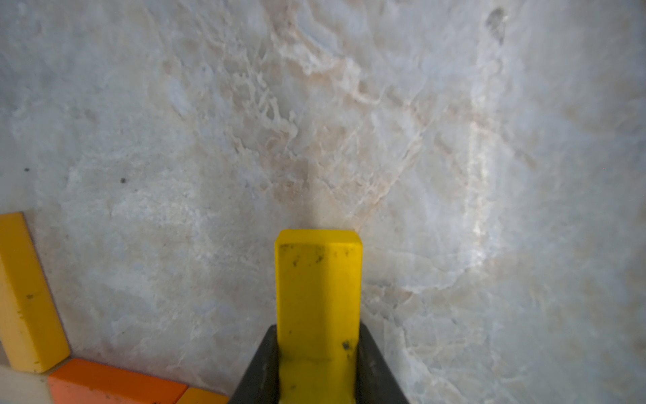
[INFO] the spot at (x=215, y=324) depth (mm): 114
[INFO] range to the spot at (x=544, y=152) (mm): 70
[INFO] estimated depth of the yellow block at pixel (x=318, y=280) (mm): 77
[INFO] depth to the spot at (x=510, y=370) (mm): 85
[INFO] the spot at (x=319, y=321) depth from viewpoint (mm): 79
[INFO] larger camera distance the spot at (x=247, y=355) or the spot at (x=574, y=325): spot at (x=247, y=355)
